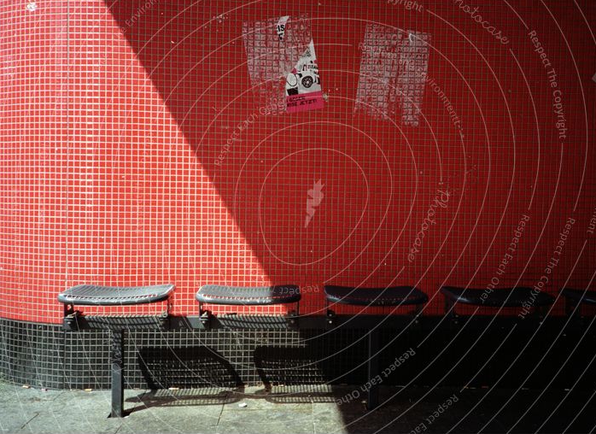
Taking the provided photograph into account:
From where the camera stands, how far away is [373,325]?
4020 millimetres

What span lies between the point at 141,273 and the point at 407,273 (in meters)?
2.15

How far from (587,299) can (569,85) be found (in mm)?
1772

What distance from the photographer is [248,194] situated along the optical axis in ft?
14.9

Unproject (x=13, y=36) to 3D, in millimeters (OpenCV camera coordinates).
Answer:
(-2240, -1421, 4531)

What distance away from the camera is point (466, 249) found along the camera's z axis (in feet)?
15.1

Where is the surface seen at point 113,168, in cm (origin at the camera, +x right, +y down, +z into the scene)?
(-146, -38, 449)

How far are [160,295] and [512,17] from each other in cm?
350

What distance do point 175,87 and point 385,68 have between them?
1.68m

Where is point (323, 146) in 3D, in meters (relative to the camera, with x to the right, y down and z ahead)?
(0.20, -0.57, 4.55)

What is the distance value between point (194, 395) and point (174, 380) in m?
0.22

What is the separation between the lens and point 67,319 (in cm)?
393

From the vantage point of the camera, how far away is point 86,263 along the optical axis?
4.50 meters

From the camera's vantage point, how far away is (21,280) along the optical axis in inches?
180

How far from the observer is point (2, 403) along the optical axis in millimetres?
4213

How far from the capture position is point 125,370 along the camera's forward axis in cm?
449

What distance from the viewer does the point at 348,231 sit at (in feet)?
15.0

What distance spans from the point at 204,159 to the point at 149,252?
33.8 inches
